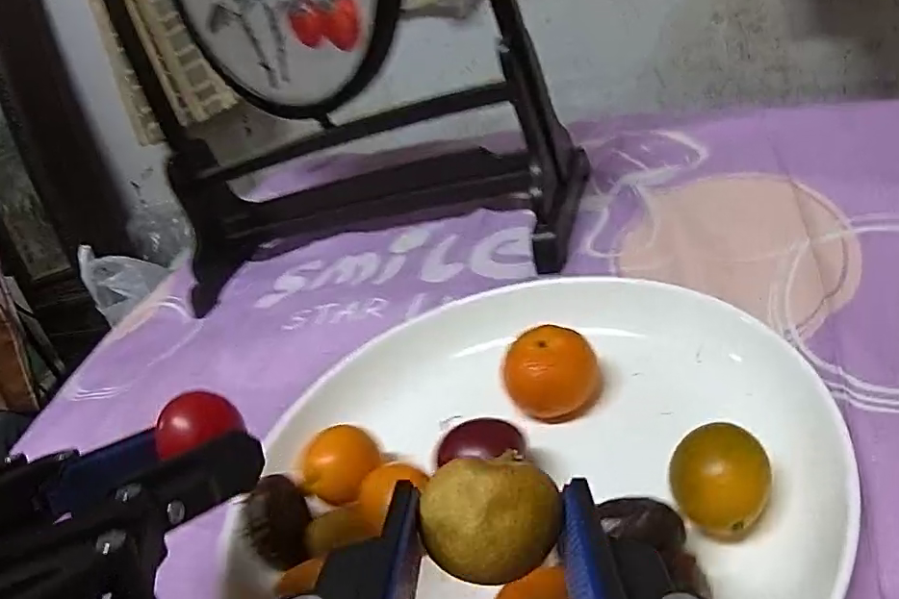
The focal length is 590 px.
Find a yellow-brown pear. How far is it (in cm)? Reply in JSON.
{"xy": [491, 516], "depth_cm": 10.8}
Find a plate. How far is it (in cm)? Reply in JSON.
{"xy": [792, 587], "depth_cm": 16.7}
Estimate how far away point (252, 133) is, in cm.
119.4
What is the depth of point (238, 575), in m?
0.22
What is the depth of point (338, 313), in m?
0.40
